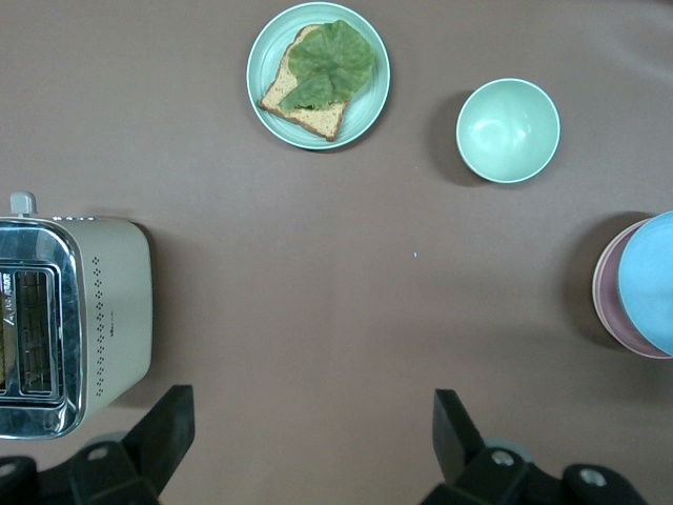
After a quarter turn to the right, which edge would the green bowl seen at [508, 130] be closer to, the top or bottom?
bottom

The green bowl seen at [508, 130] would fall on which page of a book spread, right or left, if the image is printed as-is?
right

